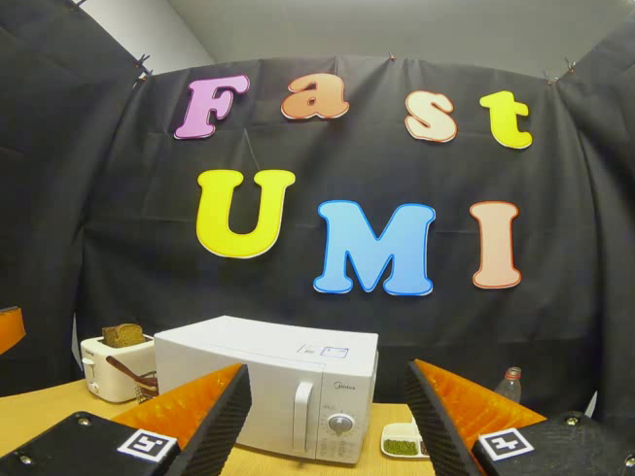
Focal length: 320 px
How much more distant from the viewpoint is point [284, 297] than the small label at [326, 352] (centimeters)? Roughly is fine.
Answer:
42
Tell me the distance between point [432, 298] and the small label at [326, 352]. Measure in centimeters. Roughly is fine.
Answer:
48
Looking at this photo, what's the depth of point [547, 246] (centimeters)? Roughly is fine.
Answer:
79
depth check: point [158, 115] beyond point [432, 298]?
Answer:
Yes.
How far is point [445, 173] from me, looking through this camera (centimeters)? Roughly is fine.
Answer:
92
